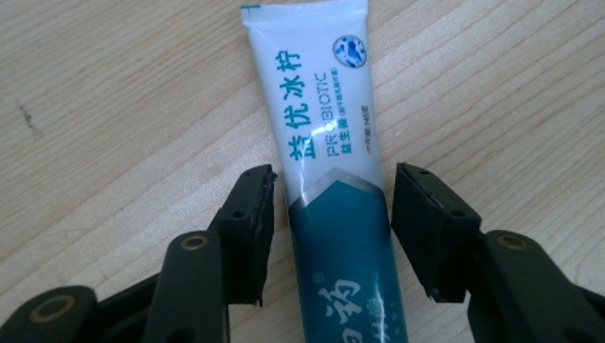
How far apart are the point at (497, 153) and the point at (585, 43) in real space, point to point (millimeters)? Return JSON.
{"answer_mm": 53}
Say the depth of the point at (286, 80). (Unit: millimeters) Return JSON.
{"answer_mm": 102}
Give me the range from the camera to the point at (457, 77). (Unit: millimeters) Return JSON.
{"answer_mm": 118}
Who's farther from the camera here, the point at (361, 317) or the point at (585, 43)? Return JSON.
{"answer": "point at (585, 43)"}
Find the distance between the point at (438, 165) and the camera. (Unit: millimeters) Return JSON.
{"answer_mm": 117}
Say whether the point at (497, 153) is located less than 60 mm from the camera that shot this. Return JSON.
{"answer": false}
